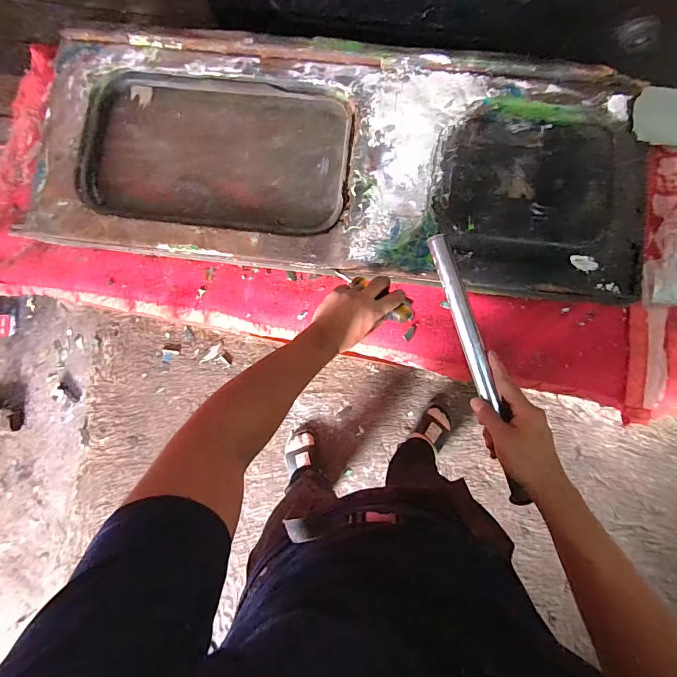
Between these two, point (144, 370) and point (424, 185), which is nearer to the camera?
point (424, 185)

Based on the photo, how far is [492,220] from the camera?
63.4cm

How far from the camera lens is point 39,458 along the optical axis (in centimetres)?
145.6

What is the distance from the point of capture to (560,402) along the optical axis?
4.324 feet

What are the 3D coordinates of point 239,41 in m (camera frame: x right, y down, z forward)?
(-0.166, -0.500, 0.640)

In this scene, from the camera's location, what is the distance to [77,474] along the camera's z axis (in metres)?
1.345

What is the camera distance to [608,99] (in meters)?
0.626

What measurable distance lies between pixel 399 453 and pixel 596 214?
2.668 ft

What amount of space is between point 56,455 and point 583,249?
5.586 ft

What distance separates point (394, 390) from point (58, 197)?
3.401 ft

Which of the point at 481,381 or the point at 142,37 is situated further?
the point at 142,37

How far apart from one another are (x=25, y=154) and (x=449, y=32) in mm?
784

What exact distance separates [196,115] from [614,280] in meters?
0.732

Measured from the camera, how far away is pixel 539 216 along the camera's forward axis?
63.0cm

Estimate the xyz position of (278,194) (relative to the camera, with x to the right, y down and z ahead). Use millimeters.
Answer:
(-103, -246, 665)

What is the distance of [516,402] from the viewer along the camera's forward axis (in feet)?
1.539

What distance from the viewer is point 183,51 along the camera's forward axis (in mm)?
652

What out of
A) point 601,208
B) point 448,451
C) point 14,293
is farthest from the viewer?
point 448,451

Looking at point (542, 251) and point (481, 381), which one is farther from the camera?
point (542, 251)

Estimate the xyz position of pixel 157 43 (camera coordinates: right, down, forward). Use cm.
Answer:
(-31.1, -50.8, 65.5)

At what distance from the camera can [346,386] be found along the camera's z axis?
1.357 m

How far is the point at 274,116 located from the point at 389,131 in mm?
199

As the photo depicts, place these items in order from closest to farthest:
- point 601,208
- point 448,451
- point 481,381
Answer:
point 481,381 → point 601,208 → point 448,451
